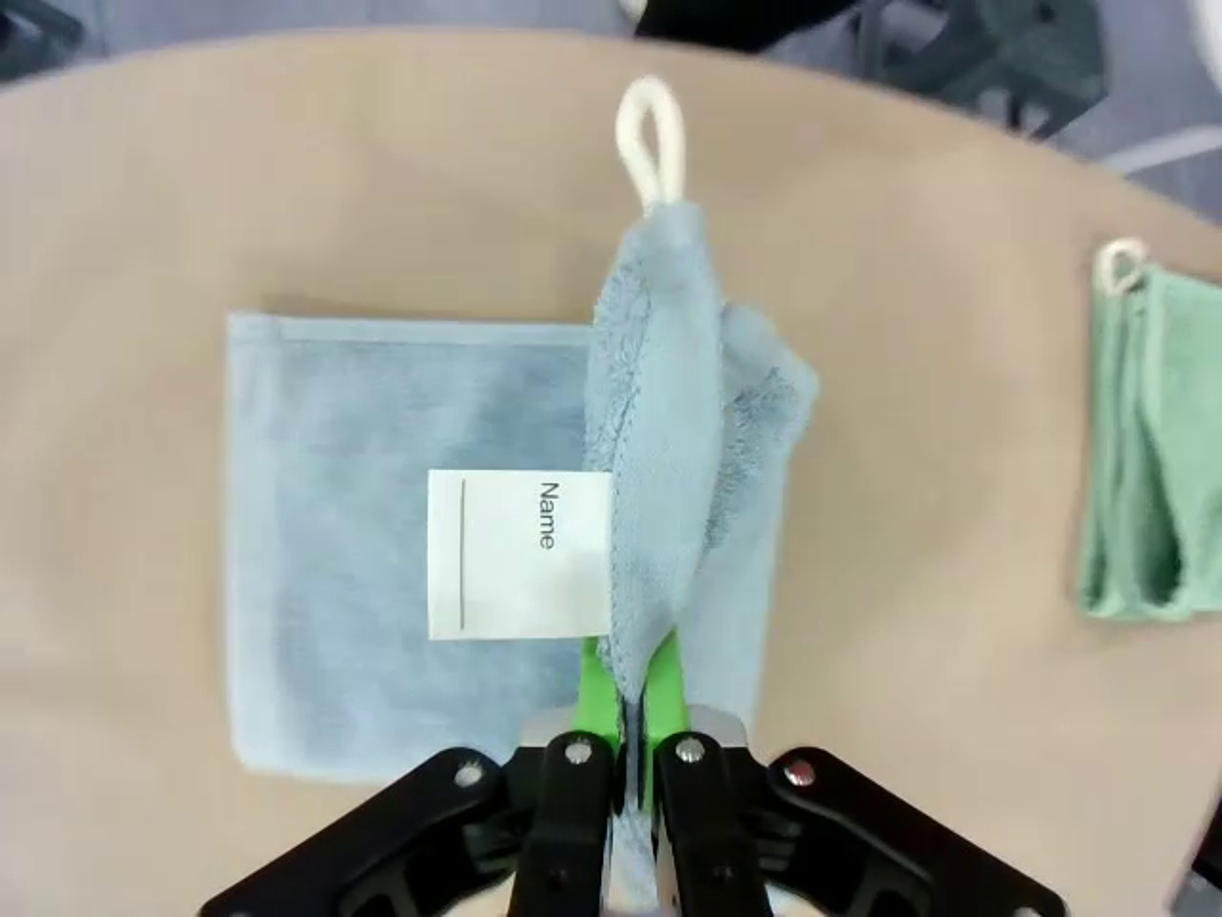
For my lab report, what is the width of the white tag? Use millimetres.
34 millimeters
How far does the green towel lie from the point of view of this shot? Use millimetres.
264 millimeters
What's the camera depth reading for the white tag? Use millimetres.
128 millimeters
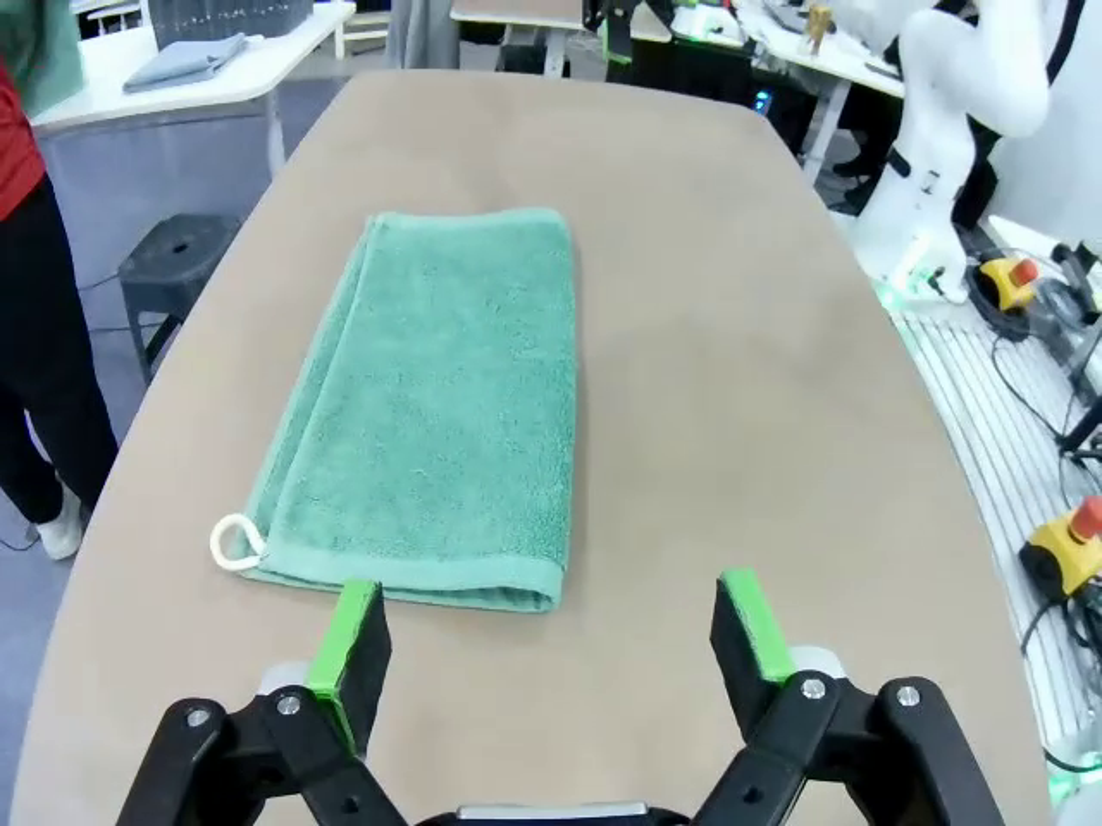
For my lab report, what is the width of the green towel at pixel (419, 472)? Use millimetres.
185 millimeters
How far does the green towel at pixel (419, 472) lie from the point of view of this shot? Use millimetres.
357 millimeters
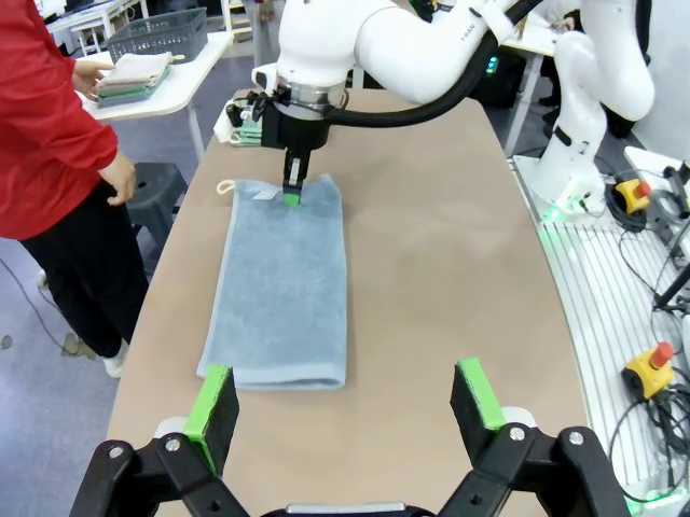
For my lab report, what is the width of the towel at pixel (278, 320)? Use millimetres.
178 millimeters
How far does the grey stool at pixel (162, 183) lie from the point of view of this shot? Use millimetres.
1336 millimeters
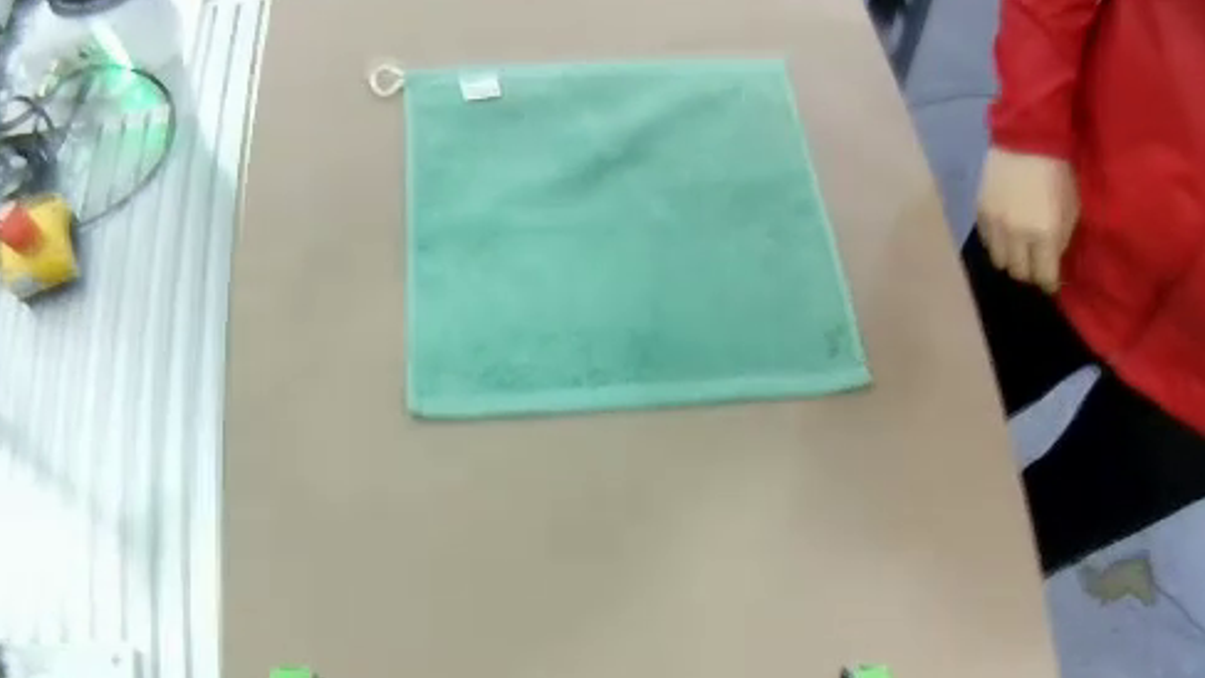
For my lab report, what is the width of the mint green towel? Use millimetres.
342 millimeters
How far does the mint green towel lie from the point of view of this shot? Use millimetres.
688 millimeters
